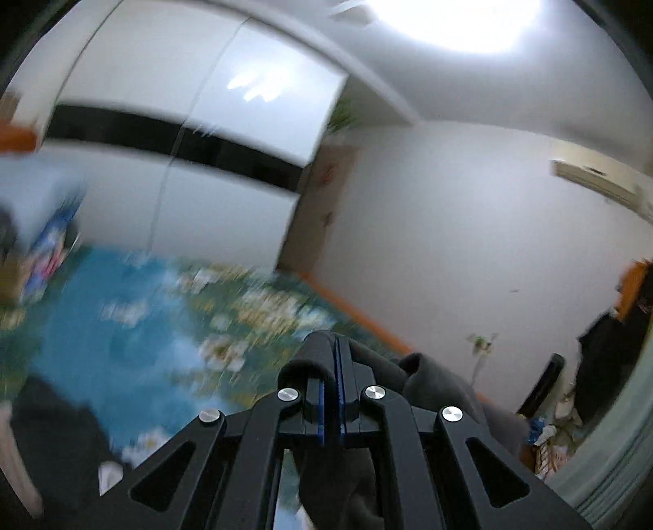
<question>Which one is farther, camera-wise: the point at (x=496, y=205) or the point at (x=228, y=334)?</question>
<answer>The point at (x=496, y=205)</answer>
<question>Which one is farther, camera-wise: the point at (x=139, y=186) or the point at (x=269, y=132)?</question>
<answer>The point at (x=269, y=132)</answer>
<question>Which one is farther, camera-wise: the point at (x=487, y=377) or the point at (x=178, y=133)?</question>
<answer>The point at (x=487, y=377)</answer>
